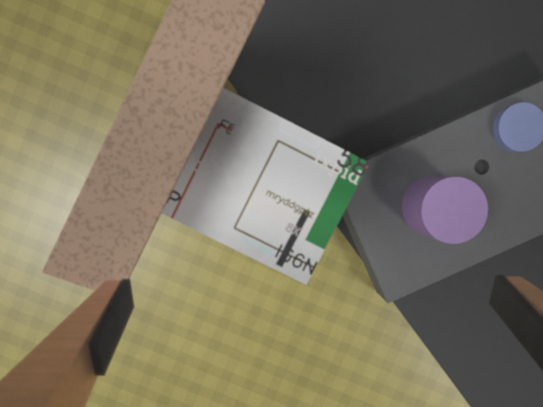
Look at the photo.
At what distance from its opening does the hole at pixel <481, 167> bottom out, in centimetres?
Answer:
approximately 0.7 cm
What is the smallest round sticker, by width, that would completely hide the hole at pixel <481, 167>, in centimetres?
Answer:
approximately 1.0 cm
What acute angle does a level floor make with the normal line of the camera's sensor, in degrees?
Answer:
approximately 85°
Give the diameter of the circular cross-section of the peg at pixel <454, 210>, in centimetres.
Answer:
approximately 3.7 cm
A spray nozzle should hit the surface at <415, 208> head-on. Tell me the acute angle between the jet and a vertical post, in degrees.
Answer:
approximately 90°
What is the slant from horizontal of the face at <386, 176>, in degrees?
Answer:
approximately 0°
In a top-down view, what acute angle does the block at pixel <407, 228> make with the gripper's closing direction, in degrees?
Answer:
approximately 24°
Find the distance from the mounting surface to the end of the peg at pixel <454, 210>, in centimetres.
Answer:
approximately 3.2 cm
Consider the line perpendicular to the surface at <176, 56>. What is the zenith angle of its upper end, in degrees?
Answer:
approximately 18°
